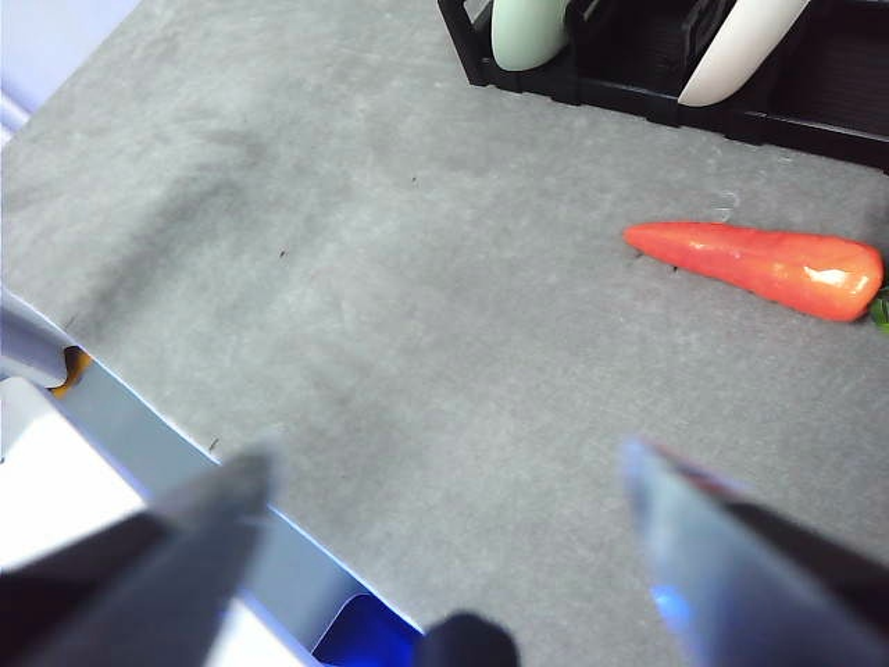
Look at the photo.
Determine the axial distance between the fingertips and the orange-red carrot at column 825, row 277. Estimated 18.7 centimeters.
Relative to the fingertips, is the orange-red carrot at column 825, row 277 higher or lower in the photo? In the photo, the orange-red carrot at column 825, row 277 appears higher than the fingertips.
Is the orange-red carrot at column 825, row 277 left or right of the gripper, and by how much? Maybe 18.5 centimeters right.
